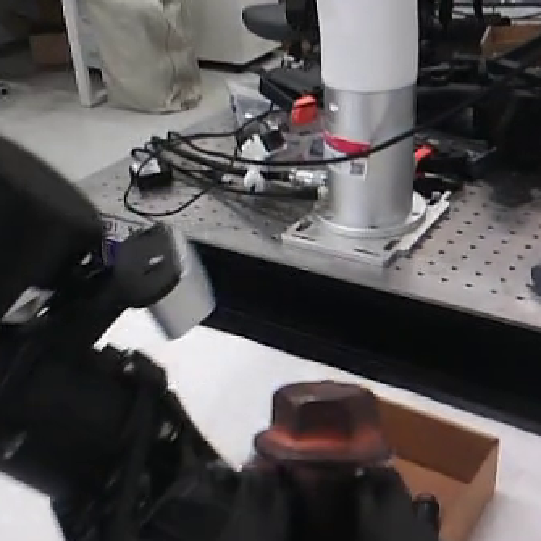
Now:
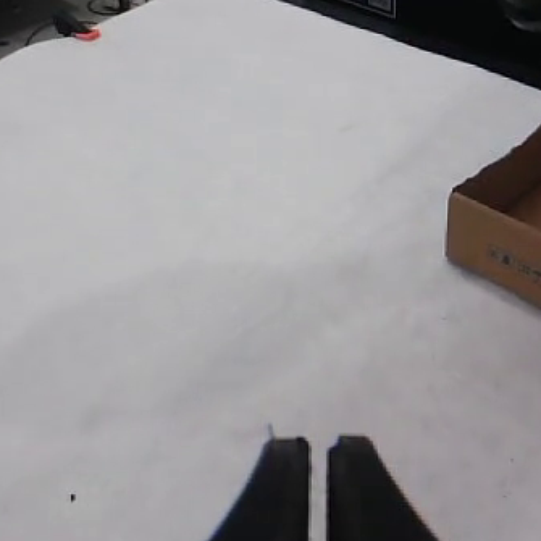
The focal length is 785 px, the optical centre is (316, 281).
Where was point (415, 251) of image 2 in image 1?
out of view
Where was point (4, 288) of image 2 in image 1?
out of view
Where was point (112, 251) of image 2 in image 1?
out of view
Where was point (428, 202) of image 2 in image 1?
hidden
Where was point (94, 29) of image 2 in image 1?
out of view
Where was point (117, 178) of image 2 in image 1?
out of view
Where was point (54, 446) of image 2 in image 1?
out of view
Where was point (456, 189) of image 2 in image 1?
hidden
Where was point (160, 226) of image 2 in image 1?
out of view
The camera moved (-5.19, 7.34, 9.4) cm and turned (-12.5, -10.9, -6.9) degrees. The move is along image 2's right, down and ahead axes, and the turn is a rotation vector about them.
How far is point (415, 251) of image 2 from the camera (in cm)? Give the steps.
In image 1: out of view, so can't triangulate
Depth by eye ≈ 52.2 cm
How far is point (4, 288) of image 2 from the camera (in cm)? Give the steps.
In image 1: out of view, so can't triangulate
Depth by eye ≈ 51.7 cm
